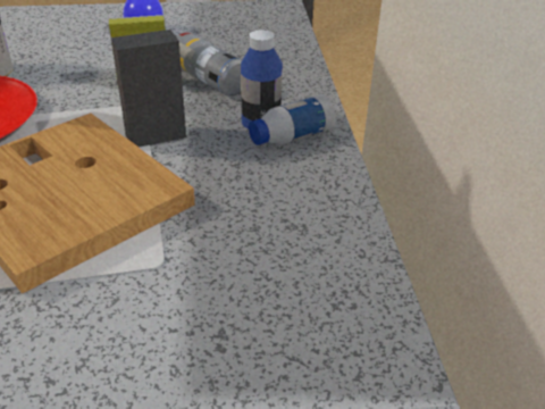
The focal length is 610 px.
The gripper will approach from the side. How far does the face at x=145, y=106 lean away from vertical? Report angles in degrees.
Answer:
0 degrees
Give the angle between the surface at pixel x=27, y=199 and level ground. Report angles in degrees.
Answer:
0 degrees
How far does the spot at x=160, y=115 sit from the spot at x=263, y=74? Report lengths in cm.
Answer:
13.4 centimetres
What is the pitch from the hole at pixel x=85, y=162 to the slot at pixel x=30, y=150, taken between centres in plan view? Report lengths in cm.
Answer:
7.3 centimetres
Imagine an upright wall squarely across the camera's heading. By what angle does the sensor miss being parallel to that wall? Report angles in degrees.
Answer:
38 degrees
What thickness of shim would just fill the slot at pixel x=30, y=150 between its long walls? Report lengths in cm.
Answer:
2.8 centimetres
